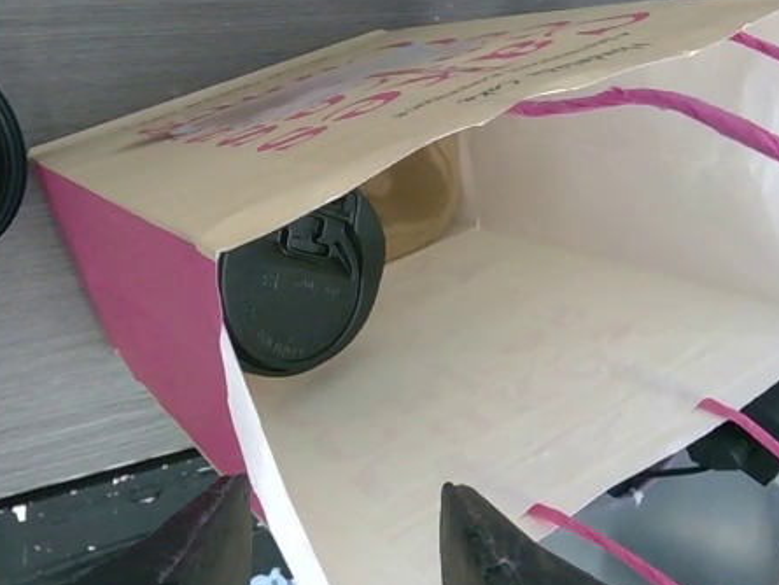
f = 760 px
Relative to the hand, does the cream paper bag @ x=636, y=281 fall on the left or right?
right
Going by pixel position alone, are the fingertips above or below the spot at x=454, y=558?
above
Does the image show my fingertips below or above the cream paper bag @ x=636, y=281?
below
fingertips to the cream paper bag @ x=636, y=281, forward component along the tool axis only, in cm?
17.7
